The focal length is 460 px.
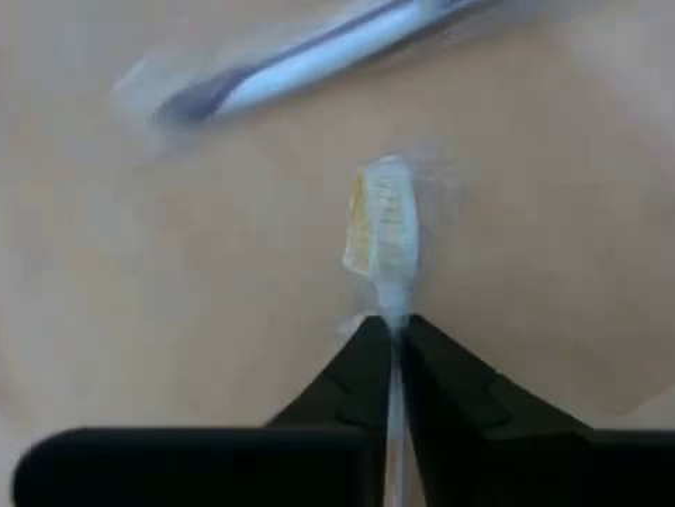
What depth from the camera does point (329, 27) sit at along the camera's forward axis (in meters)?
0.111

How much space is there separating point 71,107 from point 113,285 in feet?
0.175

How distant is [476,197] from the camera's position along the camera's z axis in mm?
99

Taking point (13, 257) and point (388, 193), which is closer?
point (388, 193)

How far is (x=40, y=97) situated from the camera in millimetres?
133

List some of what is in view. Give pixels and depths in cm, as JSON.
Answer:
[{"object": "white toothbrush", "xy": [380, 231], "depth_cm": 10.4}]

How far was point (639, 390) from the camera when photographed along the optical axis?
3.42 inches

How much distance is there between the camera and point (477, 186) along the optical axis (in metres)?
0.099

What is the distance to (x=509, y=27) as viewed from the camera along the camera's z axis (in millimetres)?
100

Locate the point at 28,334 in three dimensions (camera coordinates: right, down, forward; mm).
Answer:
(-86, 22, 127)

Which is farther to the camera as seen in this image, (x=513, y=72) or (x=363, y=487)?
(x=513, y=72)

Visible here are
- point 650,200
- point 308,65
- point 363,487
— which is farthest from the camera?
point 308,65

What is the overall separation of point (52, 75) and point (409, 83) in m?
0.104

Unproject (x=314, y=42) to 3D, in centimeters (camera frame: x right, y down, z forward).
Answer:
(-0.6, -5.2, 11.2)

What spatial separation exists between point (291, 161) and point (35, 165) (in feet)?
0.258

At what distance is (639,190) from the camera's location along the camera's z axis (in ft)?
0.296

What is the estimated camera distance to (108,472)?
0.035 m

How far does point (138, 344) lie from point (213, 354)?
0.071 feet
